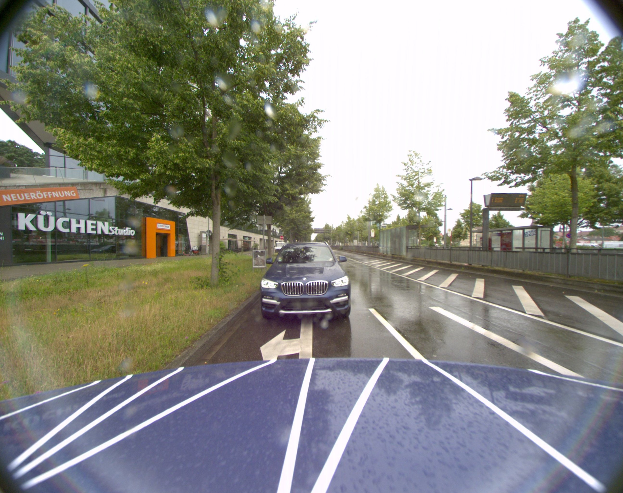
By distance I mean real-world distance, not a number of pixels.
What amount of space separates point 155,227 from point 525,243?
36402mm

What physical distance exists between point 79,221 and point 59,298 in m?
14.3

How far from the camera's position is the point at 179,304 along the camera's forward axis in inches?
200

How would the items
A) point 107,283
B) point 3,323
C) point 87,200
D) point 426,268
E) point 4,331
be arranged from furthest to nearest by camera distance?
point 87,200, point 426,268, point 107,283, point 3,323, point 4,331

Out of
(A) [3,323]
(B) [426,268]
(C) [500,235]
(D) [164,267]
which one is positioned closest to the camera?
(A) [3,323]

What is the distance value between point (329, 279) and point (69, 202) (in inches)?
791

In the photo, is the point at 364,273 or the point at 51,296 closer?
the point at 51,296

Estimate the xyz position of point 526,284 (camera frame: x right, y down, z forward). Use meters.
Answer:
(7.47, 1.25, 7.64)

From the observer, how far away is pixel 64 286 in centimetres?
738

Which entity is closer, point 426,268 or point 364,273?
point 364,273

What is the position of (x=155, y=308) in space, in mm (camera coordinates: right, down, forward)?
(-3447, 1303, 4795)

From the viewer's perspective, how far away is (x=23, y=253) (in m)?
17.2

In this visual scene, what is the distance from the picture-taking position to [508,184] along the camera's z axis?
875cm

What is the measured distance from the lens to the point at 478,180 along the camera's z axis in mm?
11126

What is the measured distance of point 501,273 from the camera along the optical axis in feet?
30.3

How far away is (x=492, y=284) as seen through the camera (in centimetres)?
864

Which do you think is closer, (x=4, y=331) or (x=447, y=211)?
(x=4, y=331)

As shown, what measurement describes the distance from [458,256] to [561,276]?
4.88m

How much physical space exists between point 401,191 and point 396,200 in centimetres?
89

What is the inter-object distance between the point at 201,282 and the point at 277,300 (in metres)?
4.64

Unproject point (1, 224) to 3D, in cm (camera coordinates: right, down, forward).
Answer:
(-1661, -127, 1167)

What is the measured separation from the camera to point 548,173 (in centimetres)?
844

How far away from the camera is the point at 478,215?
26.3 meters
